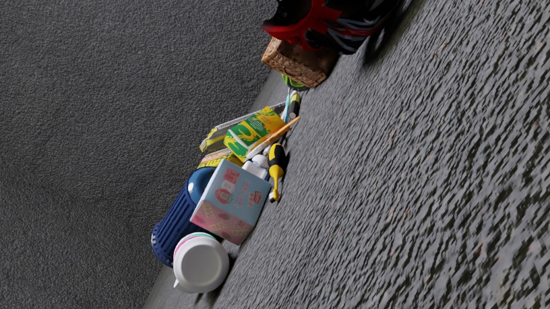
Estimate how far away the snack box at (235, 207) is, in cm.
102.2
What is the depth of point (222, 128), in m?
1.39
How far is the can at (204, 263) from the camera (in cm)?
105.1
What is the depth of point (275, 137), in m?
1.15
